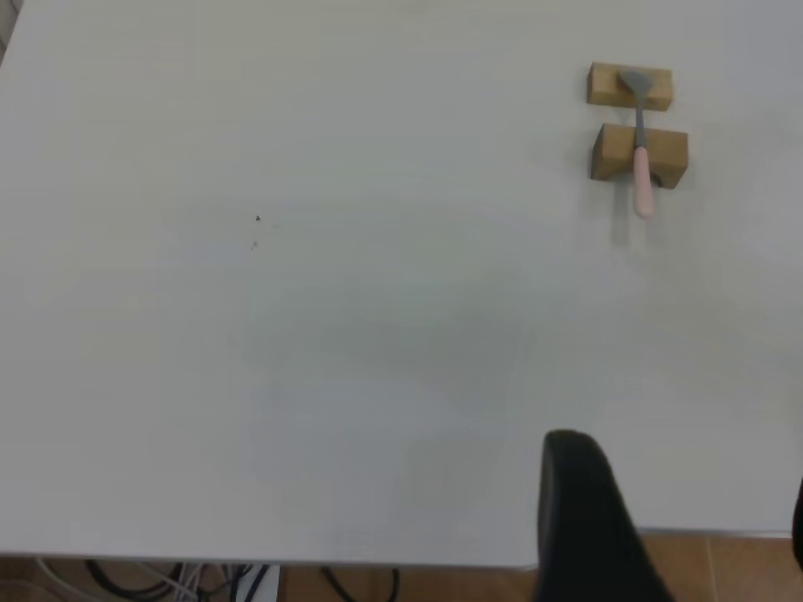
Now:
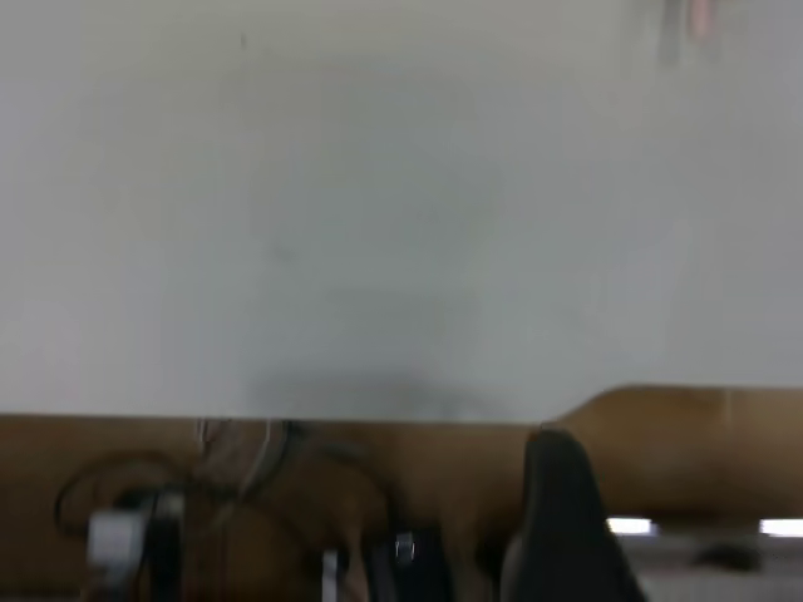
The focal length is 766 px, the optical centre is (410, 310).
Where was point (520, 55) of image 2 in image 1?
[497, 241]
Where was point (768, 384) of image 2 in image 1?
[749, 530]
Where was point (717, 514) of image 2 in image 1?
out of view
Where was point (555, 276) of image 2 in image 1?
[537, 423]
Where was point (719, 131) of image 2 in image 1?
[673, 303]
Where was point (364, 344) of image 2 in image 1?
[354, 484]
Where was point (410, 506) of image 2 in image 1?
out of view
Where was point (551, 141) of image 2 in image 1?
[527, 307]
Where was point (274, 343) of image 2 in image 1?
[265, 482]
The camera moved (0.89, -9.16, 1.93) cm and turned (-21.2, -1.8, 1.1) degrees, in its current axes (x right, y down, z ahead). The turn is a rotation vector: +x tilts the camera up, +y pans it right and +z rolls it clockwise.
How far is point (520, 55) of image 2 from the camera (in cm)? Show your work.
In image 1: (497, 241)
Lens distortion: small
Without the rotation = (497, 241) rotated by (21.2, 1.8, -1.1) degrees = (528, -73)
Parallax in y = -73 - 55 = -128 px
Pixels from centre = -73 - 310 = -383 px
Depth = (focal length · move down - pixels from centre · move ahead) / parallax = (766 · (-9.16) - (-383) · 1.93) / (-128) = (-7016.56 - (-739.19)) / (-128) = -6277.37 / (-128) = 49.0 cm
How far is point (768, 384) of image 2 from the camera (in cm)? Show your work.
In image 1: (749, 530)
Lens distortion: small
Without the rotation = (749, 530) rotated by (21.2, 1.8, -1.1) degrees = (768, 235)
Parallax in y = 235 - 384 = -149 px
Pixels from centre = 235 - 310 = -75 px
Depth = (focal length · move down - pixels from centre · move ahead) / parallax = (766 · (-9.16) - (-75) · 1.93) / (-149) = (-7016.56 - (-144.75)) / (-149) = -6871.81 / (-149) = 46.1 cm
